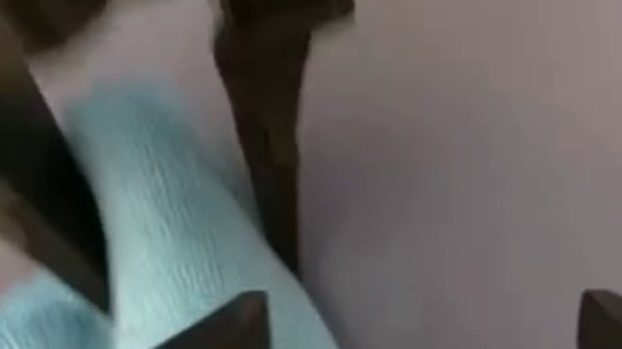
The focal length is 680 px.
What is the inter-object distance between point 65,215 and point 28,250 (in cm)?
1.1

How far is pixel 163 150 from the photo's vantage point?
16.9 cm

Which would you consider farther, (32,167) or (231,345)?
(32,167)

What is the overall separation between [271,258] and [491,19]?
0.320 ft

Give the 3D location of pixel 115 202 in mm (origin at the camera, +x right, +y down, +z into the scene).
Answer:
(-45, 7, 162)

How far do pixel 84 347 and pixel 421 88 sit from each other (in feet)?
0.391

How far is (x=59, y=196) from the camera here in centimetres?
15.9

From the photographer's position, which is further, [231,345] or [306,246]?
[306,246]

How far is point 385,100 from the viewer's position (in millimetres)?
195

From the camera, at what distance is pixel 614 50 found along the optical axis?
182 mm

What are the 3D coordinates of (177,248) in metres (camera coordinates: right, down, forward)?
(-0.030, 0.017, 0.155)

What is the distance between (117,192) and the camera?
0.535 feet

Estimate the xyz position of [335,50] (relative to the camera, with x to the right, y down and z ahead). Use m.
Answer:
(0.008, -0.037, 0.208)

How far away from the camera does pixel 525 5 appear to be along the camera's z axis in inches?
7.76

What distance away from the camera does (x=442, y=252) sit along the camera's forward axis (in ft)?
0.559

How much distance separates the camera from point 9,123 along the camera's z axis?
15.5 centimetres

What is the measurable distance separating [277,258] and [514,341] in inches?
2.39

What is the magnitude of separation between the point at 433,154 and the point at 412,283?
1.46 inches

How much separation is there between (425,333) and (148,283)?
0.066 m

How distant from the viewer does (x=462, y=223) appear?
17.2cm
